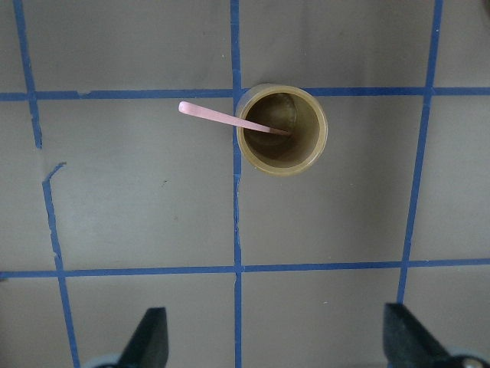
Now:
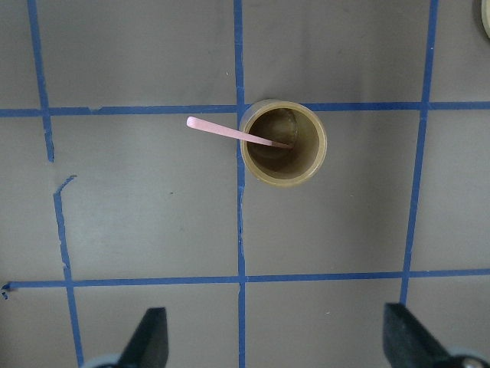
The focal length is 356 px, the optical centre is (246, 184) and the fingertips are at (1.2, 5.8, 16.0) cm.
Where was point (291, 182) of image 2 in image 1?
[290, 171]
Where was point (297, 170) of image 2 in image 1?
[296, 158]
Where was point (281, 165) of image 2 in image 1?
[279, 153]
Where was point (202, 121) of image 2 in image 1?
[195, 107]
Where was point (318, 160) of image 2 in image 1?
[318, 148]
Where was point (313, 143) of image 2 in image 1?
[313, 130]
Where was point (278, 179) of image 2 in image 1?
[276, 167]
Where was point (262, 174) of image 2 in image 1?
[259, 162]
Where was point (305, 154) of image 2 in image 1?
[304, 141]
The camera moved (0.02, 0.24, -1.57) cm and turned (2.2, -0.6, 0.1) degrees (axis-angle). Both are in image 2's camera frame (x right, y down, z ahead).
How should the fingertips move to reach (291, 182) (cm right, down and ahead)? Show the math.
Match in image 1: (290, 171)
Lens distortion: small
Corrected for the turn = (290, 171) rotated by (-2.2, 0.6, -0.1) degrees = (294, 185)
Parallax in x = 294 - 291 = 3 px, too small to triangulate
Estimated depth ≈ 34.2 cm
Right of the camera = (x - centre x) · depth / focal length = (291 - 246) · 34.2 / 356 = 4.3 cm
Down from the camera = (y - centre y) · depth / focal length = (182 - 184) · 34.2 / 356 = -0.2 cm
Offset = (right, down, depth) - fingertips = (4.3, -0.2, 34.2) - (1.2, 5.8, 16.0) = (3.1, -6.0, 18.2) cm
Is that point where the fingertips would close? no
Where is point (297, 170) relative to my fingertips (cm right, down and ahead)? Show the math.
Match in image 1: (296, 158)
Lens distortion: small
Corrected for the turn = (296, 158) rotated by (-2.2, 0.6, -0.1) degrees = (300, 172)
Parallax in x = 300 - 297 = 3 px, too small to triangulate
Estimated depth ≈ 36.7 cm
Right of the camera = (x - centre x) · depth / focal length = (297 - 246) · 36.7 / 356 = 5.3 cm
Down from the camera = (y - centre y) · depth / focal length = (170 - 184) · 36.7 / 356 = -1.4 cm
Offset = (right, down, depth) - fingertips = (5.3, -1.4, 36.7) - (1.2, 5.8, 16.0) = (4.1, -7.2, 20.7) cm
Is that point where the fingertips would close? no
